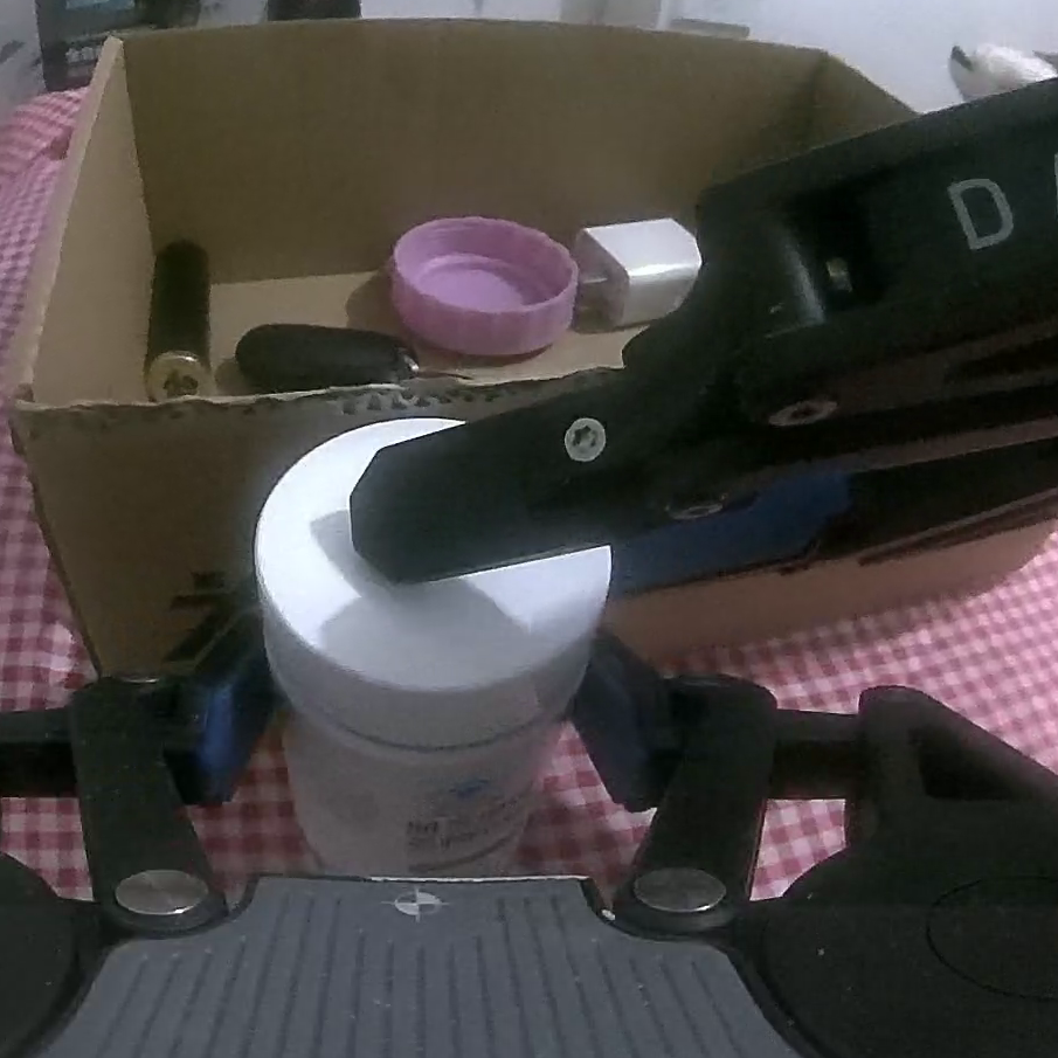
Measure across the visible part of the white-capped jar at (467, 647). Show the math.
Actual size ≈ 4.2 cm
Opposite edges: (267, 647), (588, 647)
Size in the image = 588 − 267 = 321 px
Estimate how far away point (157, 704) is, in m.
0.100
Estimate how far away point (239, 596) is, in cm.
16.3
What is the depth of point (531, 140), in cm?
33.8
